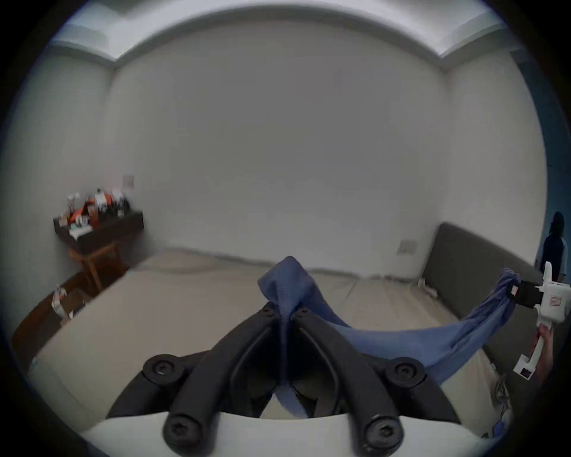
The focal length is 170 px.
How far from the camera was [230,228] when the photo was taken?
100.9cm

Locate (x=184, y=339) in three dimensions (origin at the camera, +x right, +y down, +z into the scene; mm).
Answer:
(-355, 388, 444)

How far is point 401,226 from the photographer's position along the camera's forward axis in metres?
0.953

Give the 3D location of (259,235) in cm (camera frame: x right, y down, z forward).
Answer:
(-16.1, 4.0, 101.4)

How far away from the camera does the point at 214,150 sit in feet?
2.841

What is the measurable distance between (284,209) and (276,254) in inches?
11.40

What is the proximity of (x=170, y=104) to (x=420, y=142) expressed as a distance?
1.679m

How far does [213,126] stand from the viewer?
0.821 metres

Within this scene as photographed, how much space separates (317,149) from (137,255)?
1686mm

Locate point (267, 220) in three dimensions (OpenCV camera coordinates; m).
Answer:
(-0.109, -0.048, 0.982)

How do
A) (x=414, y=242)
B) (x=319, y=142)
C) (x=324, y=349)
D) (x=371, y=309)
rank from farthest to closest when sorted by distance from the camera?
1. (x=414, y=242)
2. (x=319, y=142)
3. (x=371, y=309)
4. (x=324, y=349)

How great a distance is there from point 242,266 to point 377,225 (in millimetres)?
873

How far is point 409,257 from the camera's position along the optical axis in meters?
1.016

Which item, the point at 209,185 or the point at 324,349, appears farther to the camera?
the point at 209,185

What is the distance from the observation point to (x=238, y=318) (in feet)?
1.984

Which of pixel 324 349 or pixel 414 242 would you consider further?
pixel 414 242

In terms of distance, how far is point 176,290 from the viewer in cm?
66.8

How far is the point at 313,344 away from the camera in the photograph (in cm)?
6.7

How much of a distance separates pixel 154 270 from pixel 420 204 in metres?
1.702

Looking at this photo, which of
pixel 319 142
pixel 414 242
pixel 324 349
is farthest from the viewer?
pixel 414 242

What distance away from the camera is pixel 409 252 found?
100.5 centimetres

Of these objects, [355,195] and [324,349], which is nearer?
[324,349]

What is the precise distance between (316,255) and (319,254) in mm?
22
